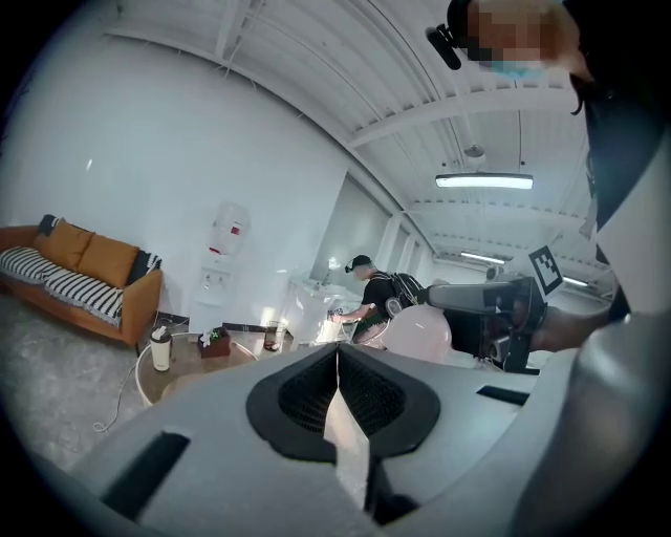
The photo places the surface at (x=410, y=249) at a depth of 4.0 metres.
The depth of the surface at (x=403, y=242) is 4.0 metres.
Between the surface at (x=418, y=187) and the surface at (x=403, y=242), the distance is 1.6 metres.
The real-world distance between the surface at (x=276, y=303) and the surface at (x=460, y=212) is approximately 3.8 metres.
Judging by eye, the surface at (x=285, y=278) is 1.9 metres from the camera.
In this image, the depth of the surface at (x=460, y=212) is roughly 2.7 metres.
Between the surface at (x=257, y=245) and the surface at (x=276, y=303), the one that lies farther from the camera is the surface at (x=276, y=303).
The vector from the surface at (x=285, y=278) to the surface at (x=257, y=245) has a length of 0.5 metres.
